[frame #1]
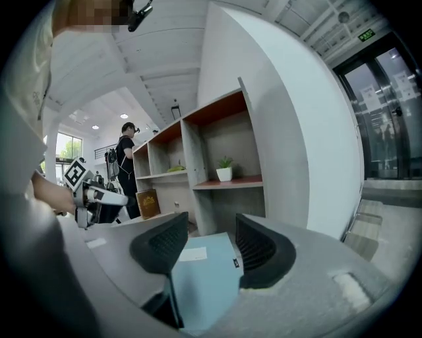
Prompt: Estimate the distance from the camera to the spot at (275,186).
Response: Somewhere near 13.0 inches.

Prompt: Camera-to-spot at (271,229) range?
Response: It's about 2.5 inches away.

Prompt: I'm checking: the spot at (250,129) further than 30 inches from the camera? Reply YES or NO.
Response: NO

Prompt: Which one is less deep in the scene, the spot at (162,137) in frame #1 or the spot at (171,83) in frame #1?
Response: The spot at (162,137) in frame #1 is nearer the lens.

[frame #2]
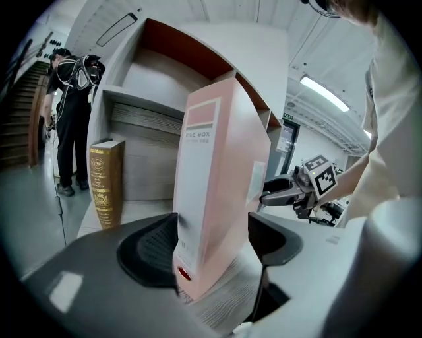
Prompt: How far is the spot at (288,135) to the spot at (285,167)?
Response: 46.3 inches or so.

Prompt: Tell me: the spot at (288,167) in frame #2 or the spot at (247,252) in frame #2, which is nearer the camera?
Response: The spot at (247,252) in frame #2 is nearer the lens.

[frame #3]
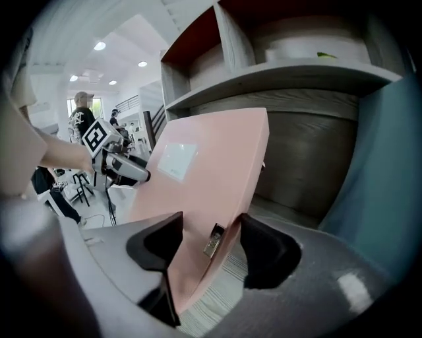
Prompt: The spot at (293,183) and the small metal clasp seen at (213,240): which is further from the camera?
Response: The spot at (293,183), by depth.

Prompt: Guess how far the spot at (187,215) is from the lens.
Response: 4.5 inches, roughly.

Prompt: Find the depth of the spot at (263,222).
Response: Approximately 3.0 inches.

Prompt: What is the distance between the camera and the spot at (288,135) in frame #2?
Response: About 118.5 inches from the camera.

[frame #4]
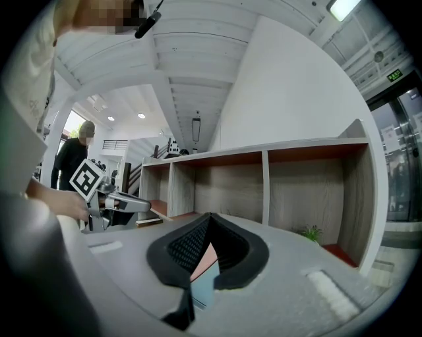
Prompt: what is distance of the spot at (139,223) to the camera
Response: Its depth is about 16.9 inches.

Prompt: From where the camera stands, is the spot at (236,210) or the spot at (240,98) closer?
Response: The spot at (236,210).

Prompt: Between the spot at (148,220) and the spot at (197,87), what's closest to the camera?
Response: I'd say the spot at (148,220).

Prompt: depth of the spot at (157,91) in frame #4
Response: It's roughly 55.8 inches from the lens.

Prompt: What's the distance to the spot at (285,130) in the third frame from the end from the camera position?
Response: About 118.8 inches.

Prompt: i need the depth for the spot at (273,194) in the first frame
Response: It's roughly 13.3 inches from the lens.

